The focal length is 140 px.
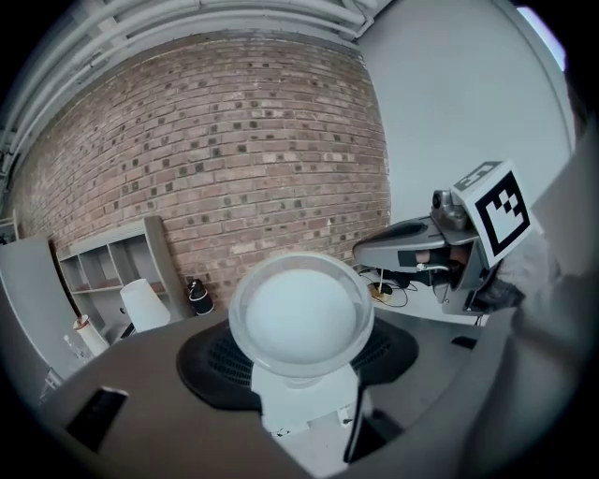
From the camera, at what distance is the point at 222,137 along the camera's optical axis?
1.711ft

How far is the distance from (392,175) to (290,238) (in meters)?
0.826

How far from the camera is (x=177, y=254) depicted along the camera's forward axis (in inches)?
22.34

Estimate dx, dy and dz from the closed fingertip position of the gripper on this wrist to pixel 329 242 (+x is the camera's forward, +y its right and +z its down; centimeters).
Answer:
(69.8, 17.6, -2.3)

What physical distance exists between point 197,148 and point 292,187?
0.491 m

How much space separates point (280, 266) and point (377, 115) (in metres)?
1.221

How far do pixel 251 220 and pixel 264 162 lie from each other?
0.282m

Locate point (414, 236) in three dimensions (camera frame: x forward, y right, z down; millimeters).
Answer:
(124, 122, -1)

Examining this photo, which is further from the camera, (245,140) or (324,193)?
(324,193)

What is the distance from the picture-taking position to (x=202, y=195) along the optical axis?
55.5cm

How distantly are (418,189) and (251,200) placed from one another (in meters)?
0.965

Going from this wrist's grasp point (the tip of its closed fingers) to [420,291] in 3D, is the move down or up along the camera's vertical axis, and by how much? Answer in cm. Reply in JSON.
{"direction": "down", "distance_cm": 25.1}

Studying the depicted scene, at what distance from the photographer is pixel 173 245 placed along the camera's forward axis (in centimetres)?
55.4

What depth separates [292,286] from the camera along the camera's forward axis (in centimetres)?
6.6

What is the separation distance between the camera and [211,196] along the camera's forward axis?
22.46 inches

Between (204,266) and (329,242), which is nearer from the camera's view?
(204,266)

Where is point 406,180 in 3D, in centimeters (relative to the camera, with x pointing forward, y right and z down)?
(74.5, 70.0, -37.2)

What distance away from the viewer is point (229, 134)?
527 mm

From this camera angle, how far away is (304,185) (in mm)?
691

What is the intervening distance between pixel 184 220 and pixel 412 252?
0.776m

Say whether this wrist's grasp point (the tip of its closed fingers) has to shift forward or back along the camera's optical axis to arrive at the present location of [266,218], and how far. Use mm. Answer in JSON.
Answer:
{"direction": "forward", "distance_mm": 559}

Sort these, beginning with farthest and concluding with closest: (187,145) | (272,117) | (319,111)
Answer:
(319,111)
(272,117)
(187,145)

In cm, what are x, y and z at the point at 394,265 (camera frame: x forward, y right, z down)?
(13.1, 10.2, 2.9)

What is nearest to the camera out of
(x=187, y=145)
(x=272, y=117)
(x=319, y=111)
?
(x=187, y=145)

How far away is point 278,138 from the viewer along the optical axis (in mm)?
598

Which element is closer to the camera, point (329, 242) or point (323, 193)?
point (323, 193)

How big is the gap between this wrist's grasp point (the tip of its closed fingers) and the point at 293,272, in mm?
53
